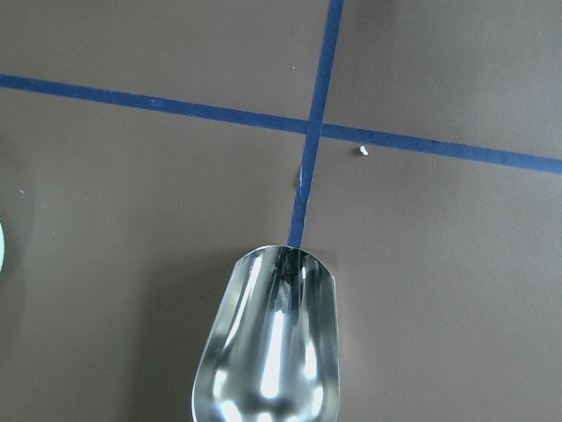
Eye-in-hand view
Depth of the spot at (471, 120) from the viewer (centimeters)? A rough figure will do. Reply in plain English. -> Relative to the camera, the spot at (471, 120) sits at a depth of 29 cm.
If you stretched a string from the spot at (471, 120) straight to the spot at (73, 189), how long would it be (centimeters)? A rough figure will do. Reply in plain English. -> The vector from the spot at (471, 120) to the spot at (73, 189) has a length of 30 cm.
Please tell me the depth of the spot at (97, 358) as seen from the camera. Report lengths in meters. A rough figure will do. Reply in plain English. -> From where the picture was taken, the spot at (97, 358) is about 0.31 m away.
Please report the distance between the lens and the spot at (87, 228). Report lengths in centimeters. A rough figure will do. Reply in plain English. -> The camera sees the spot at (87, 228) at a depth of 31 cm.
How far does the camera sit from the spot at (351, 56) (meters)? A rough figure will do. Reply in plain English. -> From the lens, the spot at (351, 56) is about 0.30 m away.
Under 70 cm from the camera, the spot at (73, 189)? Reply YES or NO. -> YES
